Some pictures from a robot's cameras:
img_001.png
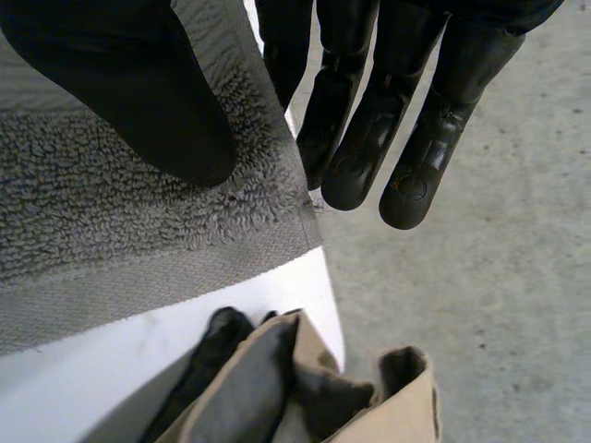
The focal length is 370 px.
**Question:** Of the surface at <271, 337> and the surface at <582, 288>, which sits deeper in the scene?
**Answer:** The surface at <582, 288>

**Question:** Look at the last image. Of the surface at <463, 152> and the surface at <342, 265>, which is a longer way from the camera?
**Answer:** The surface at <342, 265>

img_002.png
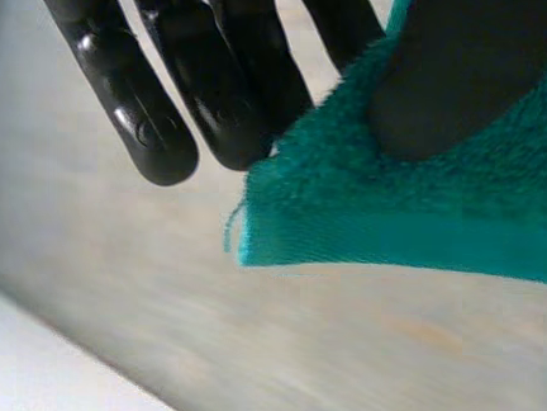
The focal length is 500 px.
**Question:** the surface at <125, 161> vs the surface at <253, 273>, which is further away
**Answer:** The surface at <125, 161>

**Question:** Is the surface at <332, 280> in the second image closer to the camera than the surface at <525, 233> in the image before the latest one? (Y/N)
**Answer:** N

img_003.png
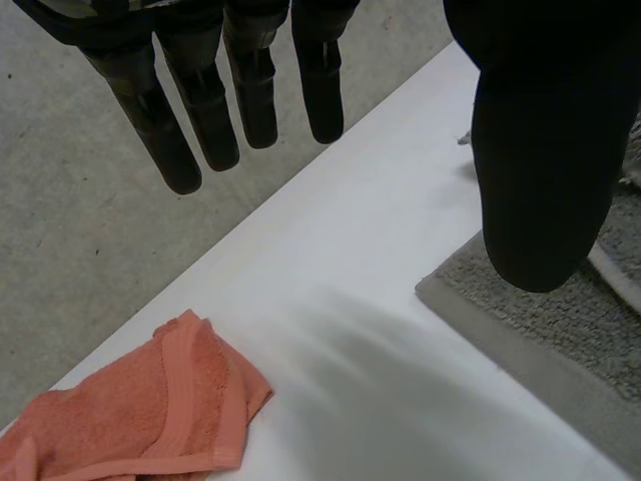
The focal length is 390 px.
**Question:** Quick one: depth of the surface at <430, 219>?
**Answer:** 313mm

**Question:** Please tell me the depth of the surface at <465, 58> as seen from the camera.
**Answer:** 638mm

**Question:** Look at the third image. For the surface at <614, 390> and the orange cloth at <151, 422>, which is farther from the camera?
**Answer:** The orange cloth at <151, 422>

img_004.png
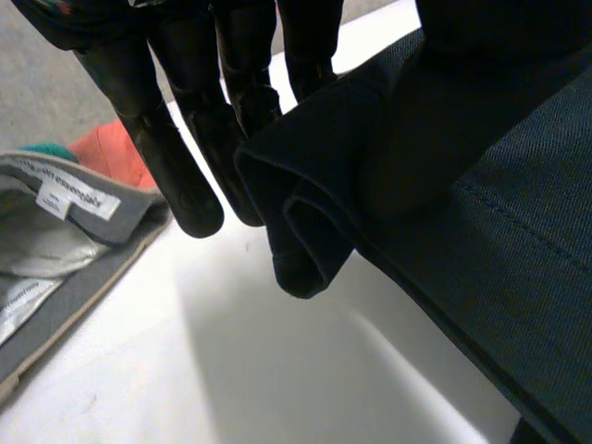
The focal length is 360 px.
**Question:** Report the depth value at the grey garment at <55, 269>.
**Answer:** 254mm

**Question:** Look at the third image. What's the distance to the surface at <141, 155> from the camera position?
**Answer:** 544mm

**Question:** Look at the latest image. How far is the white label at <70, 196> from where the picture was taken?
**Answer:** 227mm

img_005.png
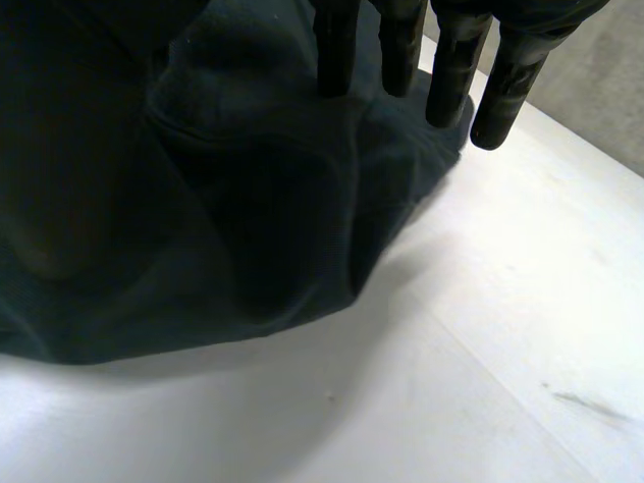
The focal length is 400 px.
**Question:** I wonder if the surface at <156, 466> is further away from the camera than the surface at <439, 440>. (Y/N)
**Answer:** N

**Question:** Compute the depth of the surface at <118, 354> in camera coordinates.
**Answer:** 131mm

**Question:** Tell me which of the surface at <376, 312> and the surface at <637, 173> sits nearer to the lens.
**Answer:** The surface at <376, 312>

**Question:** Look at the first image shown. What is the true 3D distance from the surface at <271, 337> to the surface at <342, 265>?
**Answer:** 368mm

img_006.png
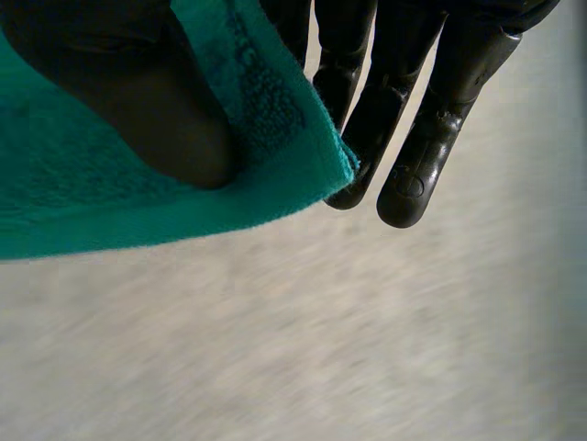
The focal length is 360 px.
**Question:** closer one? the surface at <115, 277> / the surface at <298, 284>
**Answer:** The surface at <115, 277>

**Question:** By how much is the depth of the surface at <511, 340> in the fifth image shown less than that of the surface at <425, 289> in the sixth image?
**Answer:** 547mm

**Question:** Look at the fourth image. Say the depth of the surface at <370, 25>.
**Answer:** 622mm

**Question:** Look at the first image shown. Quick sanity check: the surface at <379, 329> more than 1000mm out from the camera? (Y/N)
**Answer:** N

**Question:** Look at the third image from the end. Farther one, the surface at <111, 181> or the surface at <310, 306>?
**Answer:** The surface at <111, 181>

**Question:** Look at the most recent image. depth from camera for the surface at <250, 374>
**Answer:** 576mm

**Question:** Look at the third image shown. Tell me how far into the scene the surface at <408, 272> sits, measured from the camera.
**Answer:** 276mm

